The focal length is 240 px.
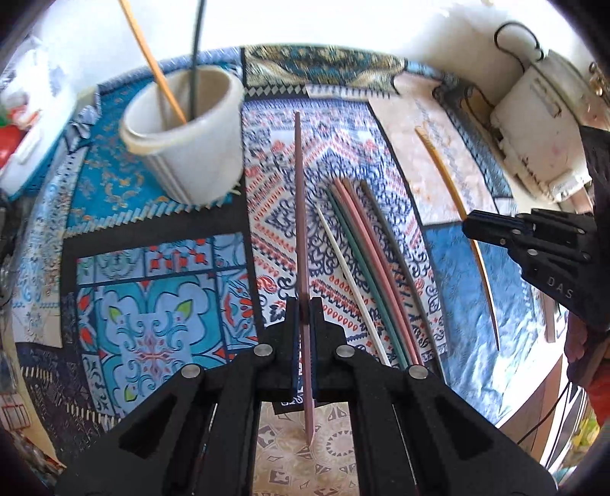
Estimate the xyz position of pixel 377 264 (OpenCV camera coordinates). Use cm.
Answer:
(6.3, 1.7, 19.9)

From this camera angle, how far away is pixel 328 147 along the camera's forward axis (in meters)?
0.24

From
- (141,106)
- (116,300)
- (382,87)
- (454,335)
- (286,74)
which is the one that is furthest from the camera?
(382,87)

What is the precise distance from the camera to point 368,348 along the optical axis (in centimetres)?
18.1

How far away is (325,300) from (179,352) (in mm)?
130

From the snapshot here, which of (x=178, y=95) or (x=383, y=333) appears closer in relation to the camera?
(x=178, y=95)

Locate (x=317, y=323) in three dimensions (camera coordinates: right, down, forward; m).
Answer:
(0.005, 0.033, 0.095)

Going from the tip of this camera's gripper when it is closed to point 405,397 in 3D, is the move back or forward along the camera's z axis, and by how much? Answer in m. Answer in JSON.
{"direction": "back", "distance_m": 0.073}

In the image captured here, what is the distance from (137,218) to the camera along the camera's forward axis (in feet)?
0.61

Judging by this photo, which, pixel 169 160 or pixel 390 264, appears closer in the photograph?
pixel 169 160

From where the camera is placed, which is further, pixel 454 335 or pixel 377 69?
pixel 377 69

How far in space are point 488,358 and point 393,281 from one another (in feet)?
0.57

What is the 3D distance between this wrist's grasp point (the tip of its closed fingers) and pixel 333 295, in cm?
6.6

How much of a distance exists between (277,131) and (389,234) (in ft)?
0.53

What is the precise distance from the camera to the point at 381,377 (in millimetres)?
62

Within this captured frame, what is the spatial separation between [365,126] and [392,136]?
0.04 metres

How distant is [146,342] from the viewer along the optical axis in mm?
154

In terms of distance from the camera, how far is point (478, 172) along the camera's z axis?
0.28 m

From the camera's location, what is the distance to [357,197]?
0.714 ft

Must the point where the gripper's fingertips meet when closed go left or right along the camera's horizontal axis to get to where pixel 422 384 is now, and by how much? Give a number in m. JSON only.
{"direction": "right", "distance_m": 0.035}

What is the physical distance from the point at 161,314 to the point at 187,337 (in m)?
0.03

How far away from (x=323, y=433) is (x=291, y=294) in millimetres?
128

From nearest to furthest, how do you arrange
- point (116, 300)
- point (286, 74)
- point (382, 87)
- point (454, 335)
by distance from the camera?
point (116, 300) → point (454, 335) → point (286, 74) → point (382, 87)

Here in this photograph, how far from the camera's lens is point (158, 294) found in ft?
0.56

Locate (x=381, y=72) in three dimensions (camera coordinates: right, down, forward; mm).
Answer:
(123, -282, 291)

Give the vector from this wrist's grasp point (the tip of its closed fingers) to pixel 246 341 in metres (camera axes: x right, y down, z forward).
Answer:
(-0.046, 0.040, 0.039)

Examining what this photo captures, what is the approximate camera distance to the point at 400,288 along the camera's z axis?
20.3 centimetres
